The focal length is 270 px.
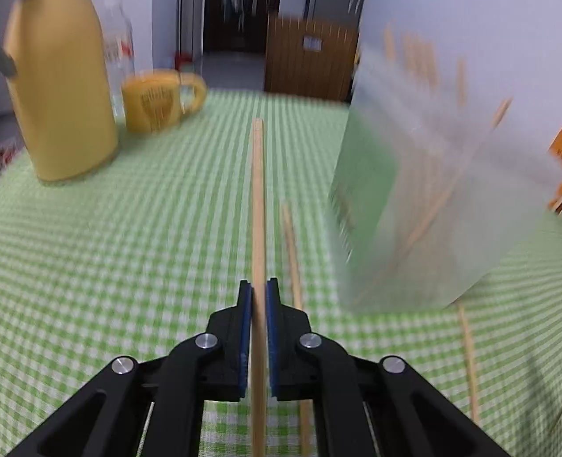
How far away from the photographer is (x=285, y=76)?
1.047m

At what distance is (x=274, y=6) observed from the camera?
127.32 inches

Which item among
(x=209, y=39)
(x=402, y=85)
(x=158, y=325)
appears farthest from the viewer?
(x=209, y=39)

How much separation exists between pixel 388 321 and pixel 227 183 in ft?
0.746

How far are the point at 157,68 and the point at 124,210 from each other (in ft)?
8.713

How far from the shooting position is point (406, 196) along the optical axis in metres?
0.141

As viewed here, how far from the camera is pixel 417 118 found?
0.123 meters

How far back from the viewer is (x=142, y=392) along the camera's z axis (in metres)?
0.060

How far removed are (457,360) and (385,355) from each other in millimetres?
84

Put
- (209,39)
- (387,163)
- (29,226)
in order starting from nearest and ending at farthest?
(387,163), (29,226), (209,39)

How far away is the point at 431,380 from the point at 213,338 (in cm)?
20.7

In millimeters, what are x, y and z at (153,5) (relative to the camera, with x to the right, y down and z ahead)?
(-1072, -1973, 1580)

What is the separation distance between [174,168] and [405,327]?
313 mm

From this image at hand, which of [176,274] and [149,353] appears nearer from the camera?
[149,353]

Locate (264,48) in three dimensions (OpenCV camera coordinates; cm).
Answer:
(-21.1, -295.8, 376.5)

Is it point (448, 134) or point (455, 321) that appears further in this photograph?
point (455, 321)

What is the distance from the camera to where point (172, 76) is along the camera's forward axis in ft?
1.224

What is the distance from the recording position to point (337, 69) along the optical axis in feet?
3.363

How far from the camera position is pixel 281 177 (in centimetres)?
33.6

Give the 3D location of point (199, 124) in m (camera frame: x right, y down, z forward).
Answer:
(-0.131, -0.171, 0.408)

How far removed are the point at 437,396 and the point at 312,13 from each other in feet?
10.042

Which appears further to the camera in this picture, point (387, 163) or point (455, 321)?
point (455, 321)

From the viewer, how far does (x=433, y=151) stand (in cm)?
11.5
